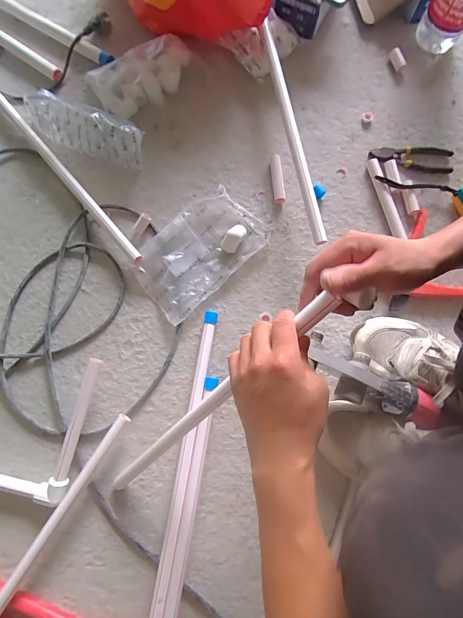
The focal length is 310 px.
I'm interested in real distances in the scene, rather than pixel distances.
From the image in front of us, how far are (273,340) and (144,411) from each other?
13.18 inches

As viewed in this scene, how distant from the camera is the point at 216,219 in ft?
1.946

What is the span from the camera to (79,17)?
27.12 inches

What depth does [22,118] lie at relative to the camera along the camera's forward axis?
2.024ft

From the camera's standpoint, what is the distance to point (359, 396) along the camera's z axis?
1.474 ft

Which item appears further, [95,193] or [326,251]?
[95,193]

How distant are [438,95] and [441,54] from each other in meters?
0.107

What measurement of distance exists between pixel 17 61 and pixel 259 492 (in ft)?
3.001

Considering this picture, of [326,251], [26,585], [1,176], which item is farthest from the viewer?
[1,176]

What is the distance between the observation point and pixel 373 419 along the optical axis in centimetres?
46.7

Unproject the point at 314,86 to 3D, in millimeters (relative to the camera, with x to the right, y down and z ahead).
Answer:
(176, -472, 658)

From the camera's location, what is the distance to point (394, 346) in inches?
19.62

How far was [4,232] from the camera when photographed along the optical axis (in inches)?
23.44

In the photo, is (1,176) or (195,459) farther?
(1,176)

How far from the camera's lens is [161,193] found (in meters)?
0.612

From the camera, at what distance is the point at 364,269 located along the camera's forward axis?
0.941 feet

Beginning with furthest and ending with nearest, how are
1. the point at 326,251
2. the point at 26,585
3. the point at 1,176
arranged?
the point at 1,176 → the point at 26,585 → the point at 326,251

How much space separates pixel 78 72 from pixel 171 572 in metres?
0.941

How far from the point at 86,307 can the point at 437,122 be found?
80.0 centimetres

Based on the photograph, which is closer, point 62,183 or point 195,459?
point 195,459

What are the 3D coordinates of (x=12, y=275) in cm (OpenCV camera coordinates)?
(-41.4, -6.3, 58.6)

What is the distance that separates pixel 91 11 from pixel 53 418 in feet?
2.831

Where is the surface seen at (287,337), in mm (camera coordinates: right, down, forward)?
(53, 27, 291)
